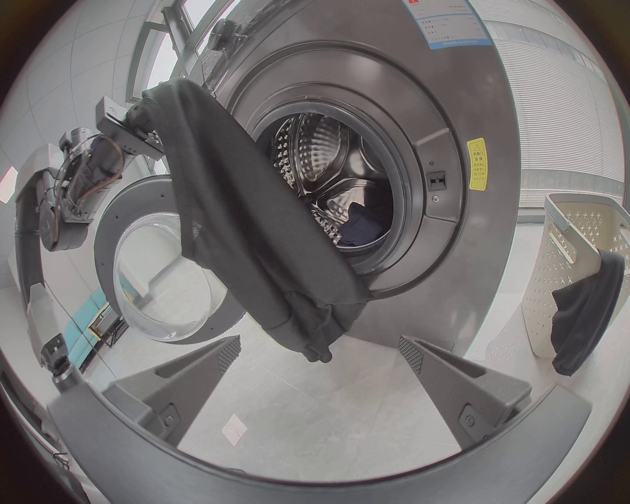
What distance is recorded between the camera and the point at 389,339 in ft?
1.339

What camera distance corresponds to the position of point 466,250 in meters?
0.177

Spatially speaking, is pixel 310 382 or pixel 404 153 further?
pixel 310 382

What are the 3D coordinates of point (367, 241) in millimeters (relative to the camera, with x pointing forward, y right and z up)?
(378, 117, 23)

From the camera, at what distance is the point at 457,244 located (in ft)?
0.590

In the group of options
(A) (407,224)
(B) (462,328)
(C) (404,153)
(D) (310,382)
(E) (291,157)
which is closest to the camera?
(C) (404,153)

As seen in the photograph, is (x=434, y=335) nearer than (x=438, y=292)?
No

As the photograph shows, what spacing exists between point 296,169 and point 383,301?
49.9 centimetres

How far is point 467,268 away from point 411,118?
0.666 feet

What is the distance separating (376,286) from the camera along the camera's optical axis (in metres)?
0.315

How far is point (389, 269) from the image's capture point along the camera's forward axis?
0.273 meters

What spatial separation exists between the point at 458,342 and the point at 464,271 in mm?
220

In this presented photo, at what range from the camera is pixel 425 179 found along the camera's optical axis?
0.165 meters

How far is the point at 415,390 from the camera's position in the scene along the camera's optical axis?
31.3 cm

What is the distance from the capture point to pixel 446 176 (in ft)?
0.483

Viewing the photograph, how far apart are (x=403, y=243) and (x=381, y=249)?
0.037 metres

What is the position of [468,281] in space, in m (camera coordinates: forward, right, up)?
(0.196, 0.224, -0.044)

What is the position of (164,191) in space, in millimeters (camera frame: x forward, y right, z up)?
(272, -318, 127)

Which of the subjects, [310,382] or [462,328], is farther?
[310,382]

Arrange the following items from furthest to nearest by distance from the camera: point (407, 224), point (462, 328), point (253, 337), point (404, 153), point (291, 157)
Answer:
point (253, 337), point (291, 157), point (462, 328), point (407, 224), point (404, 153)

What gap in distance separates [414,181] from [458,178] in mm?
49

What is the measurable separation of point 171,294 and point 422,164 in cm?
54.1

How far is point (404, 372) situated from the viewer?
36.4 cm
